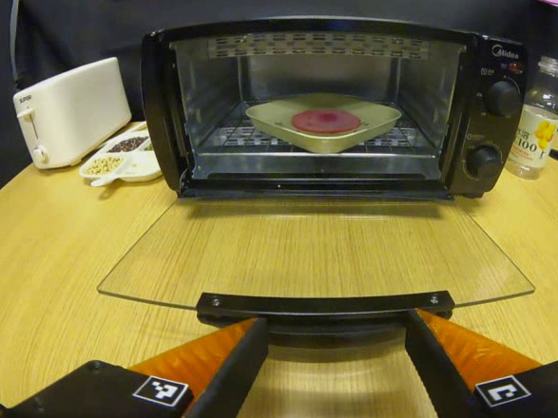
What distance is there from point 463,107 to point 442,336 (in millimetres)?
200

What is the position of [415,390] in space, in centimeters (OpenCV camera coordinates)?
(7.3, 12.5, 13.6)

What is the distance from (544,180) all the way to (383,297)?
341mm

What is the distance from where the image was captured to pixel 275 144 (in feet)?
0.992

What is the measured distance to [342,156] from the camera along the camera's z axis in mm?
276

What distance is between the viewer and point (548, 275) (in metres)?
0.177

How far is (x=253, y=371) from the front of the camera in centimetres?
12.1

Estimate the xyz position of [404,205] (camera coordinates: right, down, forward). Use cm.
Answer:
(12.3, -0.3, 28.2)

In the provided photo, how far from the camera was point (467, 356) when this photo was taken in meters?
0.086

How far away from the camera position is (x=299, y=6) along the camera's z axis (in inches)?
17.34

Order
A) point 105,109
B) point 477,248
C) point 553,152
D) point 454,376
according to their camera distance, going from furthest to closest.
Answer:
point 105,109 > point 553,152 > point 477,248 > point 454,376

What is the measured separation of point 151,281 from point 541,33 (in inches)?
33.61

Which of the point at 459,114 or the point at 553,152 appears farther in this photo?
the point at 553,152

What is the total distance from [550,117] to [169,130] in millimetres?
420

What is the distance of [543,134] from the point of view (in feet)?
0.822

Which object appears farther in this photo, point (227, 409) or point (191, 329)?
point (191, 329)

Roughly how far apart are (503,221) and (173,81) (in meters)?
0.346

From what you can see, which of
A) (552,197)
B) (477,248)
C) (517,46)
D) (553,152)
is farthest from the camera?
(553,152)

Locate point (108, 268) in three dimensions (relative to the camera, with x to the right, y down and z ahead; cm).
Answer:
(-15.9, 6.2, 24.4)

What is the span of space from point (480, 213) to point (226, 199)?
0.866ft

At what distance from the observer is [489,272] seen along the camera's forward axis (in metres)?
0.198

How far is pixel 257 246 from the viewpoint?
0.257 meters

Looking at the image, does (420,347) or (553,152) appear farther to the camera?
(553,152)
